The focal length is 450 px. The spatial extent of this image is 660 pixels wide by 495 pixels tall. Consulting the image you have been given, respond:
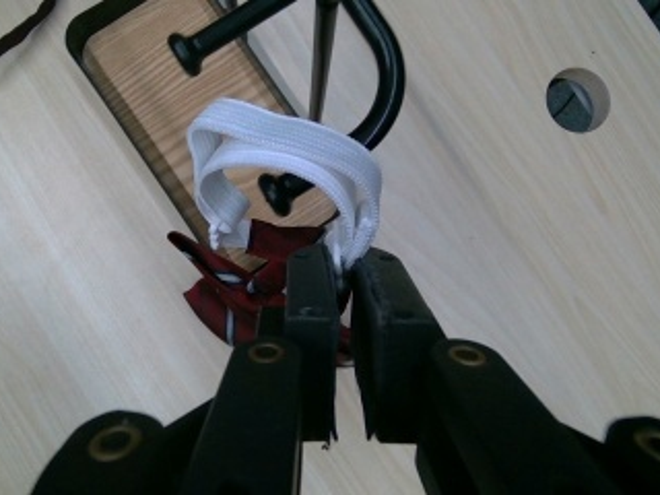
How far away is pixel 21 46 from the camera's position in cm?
29.5

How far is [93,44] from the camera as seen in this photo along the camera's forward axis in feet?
0.96

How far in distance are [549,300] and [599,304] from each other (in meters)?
0.04

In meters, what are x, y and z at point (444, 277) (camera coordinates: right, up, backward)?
(0.080, -0.021, -0.326)

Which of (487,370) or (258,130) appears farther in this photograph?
(258,130)

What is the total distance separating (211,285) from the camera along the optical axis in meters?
0.28

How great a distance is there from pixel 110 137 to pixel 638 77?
39.1 cm

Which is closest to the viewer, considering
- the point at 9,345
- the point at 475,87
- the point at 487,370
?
the point at 487,370

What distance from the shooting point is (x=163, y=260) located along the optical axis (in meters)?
0.30

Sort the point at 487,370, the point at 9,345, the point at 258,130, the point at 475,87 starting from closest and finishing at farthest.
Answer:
the point at 487,370 < the point at 258,130 < the point at 9,345 < the point at 475,87

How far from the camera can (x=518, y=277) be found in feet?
1.09

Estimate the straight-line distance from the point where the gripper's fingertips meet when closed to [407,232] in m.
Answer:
0.22

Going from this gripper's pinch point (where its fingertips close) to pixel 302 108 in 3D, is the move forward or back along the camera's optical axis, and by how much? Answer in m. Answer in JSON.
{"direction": "forward", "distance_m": 0.205}

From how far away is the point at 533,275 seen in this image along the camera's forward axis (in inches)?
13.17

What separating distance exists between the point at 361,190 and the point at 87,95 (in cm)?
28.1

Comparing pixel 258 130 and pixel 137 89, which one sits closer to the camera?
pixel 258 130

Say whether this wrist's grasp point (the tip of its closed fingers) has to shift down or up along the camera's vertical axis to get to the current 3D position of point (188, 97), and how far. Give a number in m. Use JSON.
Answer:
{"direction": "up", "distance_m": 0.109}

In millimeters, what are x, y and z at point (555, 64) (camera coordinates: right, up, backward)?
(167, 136, -346)

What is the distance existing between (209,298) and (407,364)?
0.22 m

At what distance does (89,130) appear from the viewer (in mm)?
298

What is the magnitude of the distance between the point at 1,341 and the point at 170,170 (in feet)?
0.53

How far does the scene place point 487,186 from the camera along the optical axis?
1.095 feet

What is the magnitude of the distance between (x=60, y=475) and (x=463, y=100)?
0.34m

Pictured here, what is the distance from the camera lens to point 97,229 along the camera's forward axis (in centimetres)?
29.5

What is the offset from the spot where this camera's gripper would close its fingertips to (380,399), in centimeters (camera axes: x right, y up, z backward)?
(0.9, -1.9, 3.5)

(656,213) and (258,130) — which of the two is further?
(656,213)

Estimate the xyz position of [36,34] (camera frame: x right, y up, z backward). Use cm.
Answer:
(-20.6, 15.0, -29.6)
